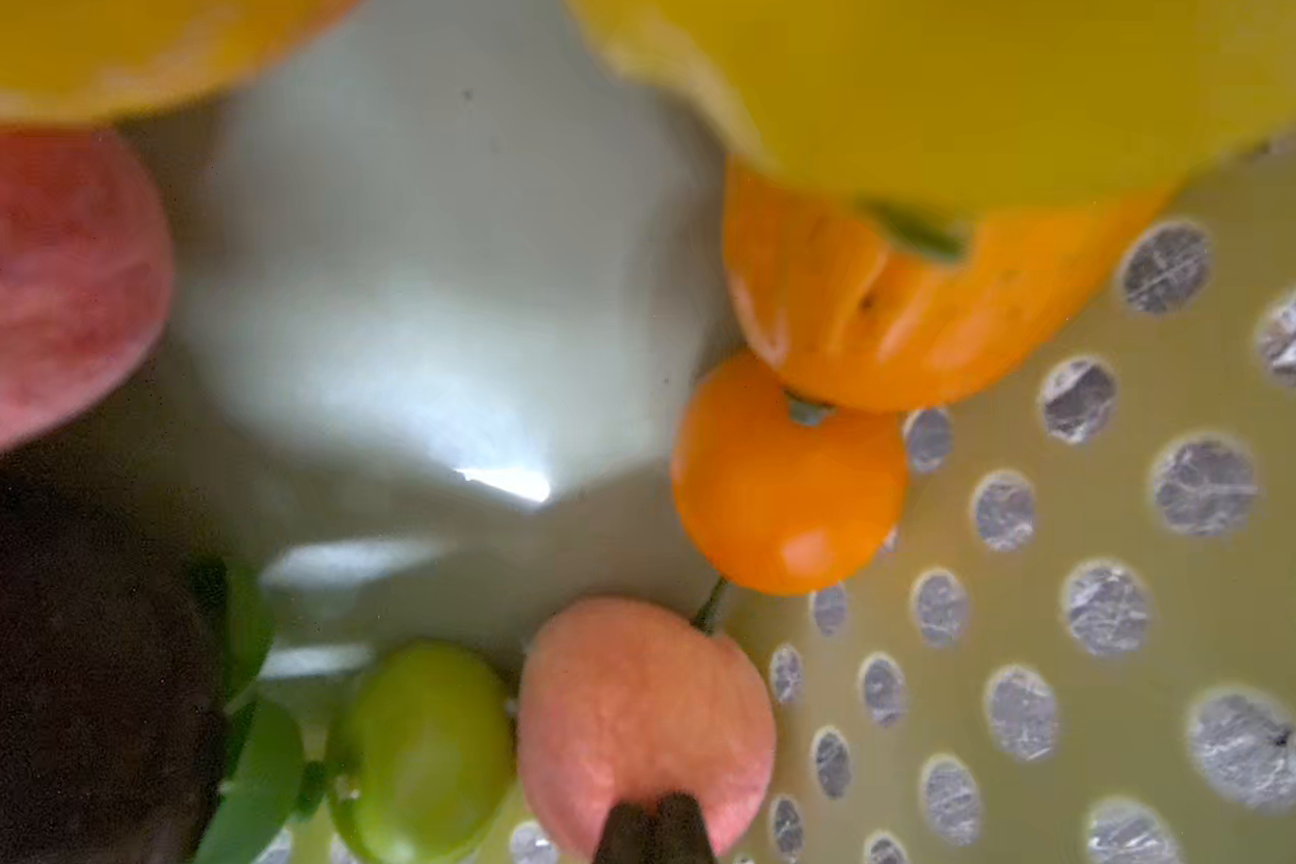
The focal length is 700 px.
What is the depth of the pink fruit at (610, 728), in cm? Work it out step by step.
True size ≈ 3.7 cm
Edges: (518, 728), (774, 728)
Apparent size = 774 − 518 = 256 px
Distance from the camera = focal length × true size ÷ apparent size = 700 × 3.7 ÷ 256 = 10.1 cm
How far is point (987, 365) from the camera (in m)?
0.065
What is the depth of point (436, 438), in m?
0.101
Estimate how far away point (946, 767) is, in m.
0.087
